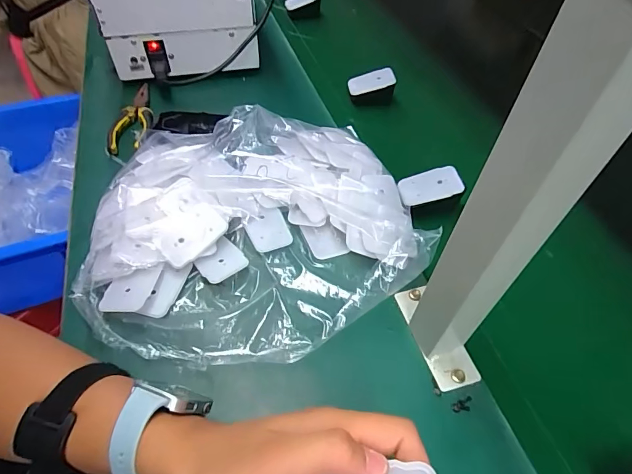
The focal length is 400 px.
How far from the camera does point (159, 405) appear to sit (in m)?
0.238

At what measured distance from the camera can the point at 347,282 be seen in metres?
0.400

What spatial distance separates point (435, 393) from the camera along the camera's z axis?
33.8 centimetres

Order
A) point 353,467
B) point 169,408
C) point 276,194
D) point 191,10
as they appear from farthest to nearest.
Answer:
point 191,10 > point 276,194 > point 169,408 > point 353,467

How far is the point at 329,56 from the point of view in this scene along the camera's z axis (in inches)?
32.93

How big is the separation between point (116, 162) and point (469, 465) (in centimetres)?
49.8

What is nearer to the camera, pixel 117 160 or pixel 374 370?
pixel 374 370

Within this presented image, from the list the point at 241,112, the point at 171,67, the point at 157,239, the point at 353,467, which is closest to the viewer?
the point at 353,467

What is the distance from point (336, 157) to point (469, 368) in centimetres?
26.5

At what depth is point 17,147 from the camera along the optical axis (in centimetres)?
81.9

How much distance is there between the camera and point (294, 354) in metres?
0.352

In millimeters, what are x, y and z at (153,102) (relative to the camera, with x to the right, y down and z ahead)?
(-247, -205, 608)

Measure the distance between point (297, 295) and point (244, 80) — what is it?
0.412m

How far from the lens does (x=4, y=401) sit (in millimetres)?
291

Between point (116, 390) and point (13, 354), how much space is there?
0.101 metres

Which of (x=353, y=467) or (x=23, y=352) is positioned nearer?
(x=353, y=467)

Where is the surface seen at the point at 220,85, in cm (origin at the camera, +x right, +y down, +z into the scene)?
(-15.4, -24.2, 63.9)

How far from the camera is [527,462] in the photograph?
309 mm

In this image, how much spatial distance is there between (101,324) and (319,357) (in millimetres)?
194

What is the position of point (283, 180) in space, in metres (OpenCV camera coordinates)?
(-0.034, -0.060, 0.421)

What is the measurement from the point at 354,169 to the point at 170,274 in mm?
231

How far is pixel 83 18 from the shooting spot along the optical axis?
1.141 meters

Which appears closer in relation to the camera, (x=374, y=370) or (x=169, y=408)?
(x=169, y=408)
